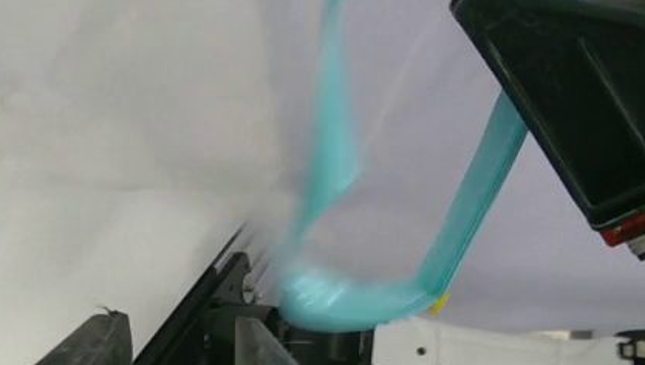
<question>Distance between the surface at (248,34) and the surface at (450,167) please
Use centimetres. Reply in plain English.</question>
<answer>My estimate is 28 cm.</answer>
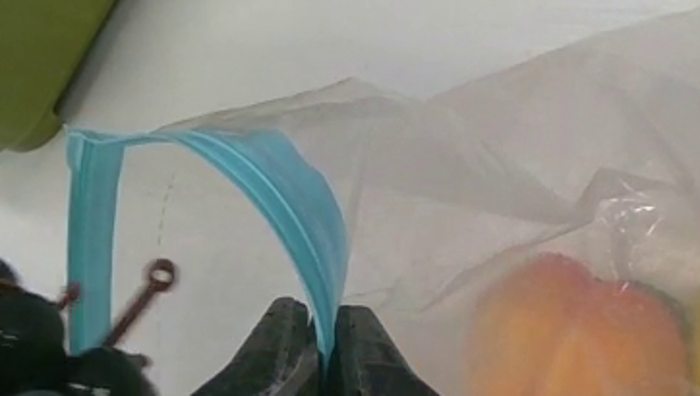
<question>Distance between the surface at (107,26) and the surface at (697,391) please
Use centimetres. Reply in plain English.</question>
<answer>My estimate is 42 cm.</answer>
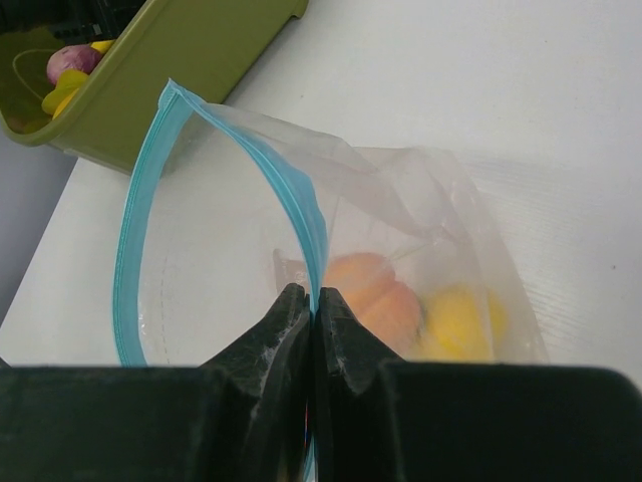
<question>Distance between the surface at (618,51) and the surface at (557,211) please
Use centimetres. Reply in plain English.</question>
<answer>My estimate is 15 cm.</answer>
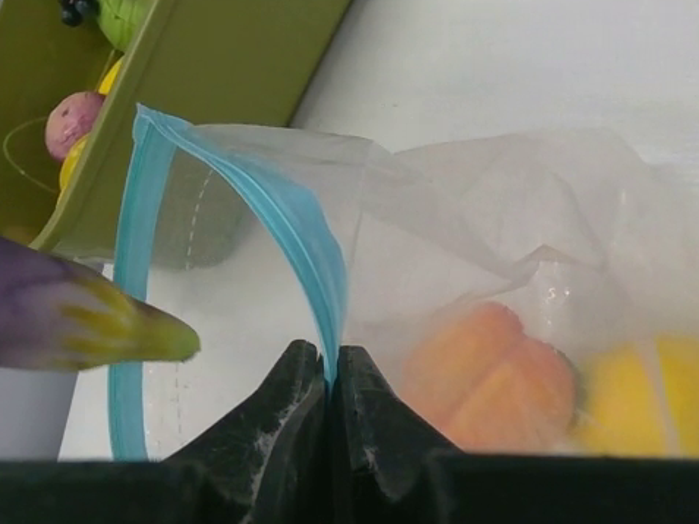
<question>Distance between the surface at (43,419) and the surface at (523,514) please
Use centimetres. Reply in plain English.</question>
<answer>My estimate is 80 cm.</answer>
